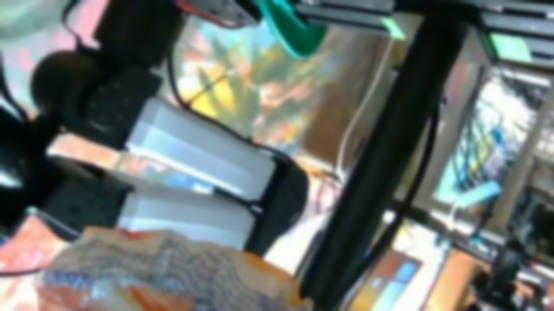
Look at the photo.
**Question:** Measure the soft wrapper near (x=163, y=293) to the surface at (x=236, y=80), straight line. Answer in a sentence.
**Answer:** Taking depth into account, the soft wrapper near (x=163, y=293) and the surface at (x=236, y=80) are 138.4 cm apart.

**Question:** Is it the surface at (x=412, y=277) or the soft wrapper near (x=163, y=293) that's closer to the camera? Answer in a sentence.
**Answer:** When the surface at (x=412, y=277) and the soft wrapper near (x=163, y=293) are compared by distance to the camera, the closer is the soft wrapper near (x=163, y=293).

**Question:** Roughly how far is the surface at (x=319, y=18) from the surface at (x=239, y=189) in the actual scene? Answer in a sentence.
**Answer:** The segment joining the surface at (x=319, y=18) and the surface at (x=239, y=189) has a length of 21.8 cm.

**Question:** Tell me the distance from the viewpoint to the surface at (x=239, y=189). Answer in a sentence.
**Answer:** In this image, the depth of the surface at (x=239, y=189) is roughly 51.2 cm.

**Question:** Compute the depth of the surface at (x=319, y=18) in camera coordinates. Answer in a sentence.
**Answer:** From where the picture was taken, the surface at (x=319, y=18) is about 35.3 cm away.

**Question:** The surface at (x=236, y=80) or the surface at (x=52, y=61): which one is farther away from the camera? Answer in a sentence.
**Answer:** For the surface at (x=236, y=80) versus the surface at (x=52, y=61), the deeper object is the surface at (x=236, y=80).

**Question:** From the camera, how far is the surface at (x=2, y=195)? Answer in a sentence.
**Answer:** The surface at (x=2, y=195) lies at roughly 34.6 cm from the camera.

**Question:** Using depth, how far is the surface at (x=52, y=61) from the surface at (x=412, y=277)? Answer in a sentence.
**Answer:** Measured in 3D, the distance from the surface at (x=52, y=61) to the surface at (x=412, y=277) is 285.8 cm.

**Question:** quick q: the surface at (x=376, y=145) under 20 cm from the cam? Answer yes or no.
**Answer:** No

